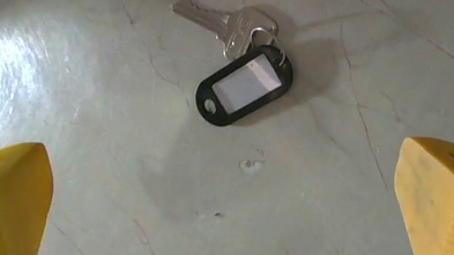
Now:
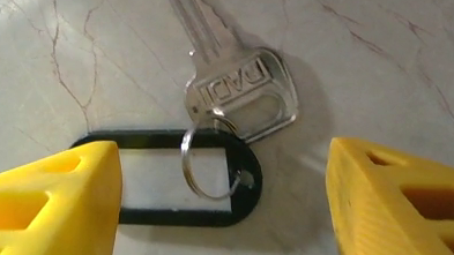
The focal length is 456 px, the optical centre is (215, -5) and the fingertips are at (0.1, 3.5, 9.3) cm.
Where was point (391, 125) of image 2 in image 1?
[310, 3]
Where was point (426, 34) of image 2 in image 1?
out of view
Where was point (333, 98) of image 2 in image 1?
[282, 7]
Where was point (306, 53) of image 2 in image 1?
out of view
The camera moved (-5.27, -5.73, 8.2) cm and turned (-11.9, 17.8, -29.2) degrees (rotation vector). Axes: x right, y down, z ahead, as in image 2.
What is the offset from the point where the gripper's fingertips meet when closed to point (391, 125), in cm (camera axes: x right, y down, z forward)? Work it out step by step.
In image 1: (310, 3)
Lens distortion: small
Corrected for the turn = (310, 3) rotated by (11.9, -17.8, 29.2) degrees = (181, -79)
Shift in x = 181 - 391 = -210 px
Pixels from centre = 181 - 215 = -34 px
Depth = (focal length × move right - pixels from centre × move ahead) / shift = (456 × (-5.27) - (-34) × 8.2) / (-210) = (-2403.12 - (-278.8)) / (-210) = -2124.32 / (-210) = 10.1 cm
Right of the camera = (x - centre x) × depth / focal length = (391 - 215) × 10.1 / 456 = 3.9 cm
Down from the camera = (y - centre y) × depth / focal length = (125 - (-5)) × 10.1 / 456 = 2.9 cm
Offset = (right, down, depth) - fingertips = (3.9, 2.9, 10.1) - (0.1, 3.5, 9.3) = (3.8, -0.6, 0.8) cm
Would the fingertips close on that exact spot? maybe
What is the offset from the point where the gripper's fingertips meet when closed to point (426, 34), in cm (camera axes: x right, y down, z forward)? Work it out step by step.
In image 1: out of view, so can't triangulate
Depth by eye ≈ 9.8 cm
Right of the camera = (x - centre x) × depth / focal length = (426 - 215) × 9.8 / 456 = 4.5 cm
Down from the camera = (y - centre y) × depth / focal length = (34 - (-5)) × 9.8 / 456 = 0.8 cm
Offset = (right, down, depth) - fingertips = (4.5, 0.8, 9.8) - (0.1, 3.5, 9.3) = (4.4, -2.7, 0.5) cm
Would the fingertips close on that exact spot? no
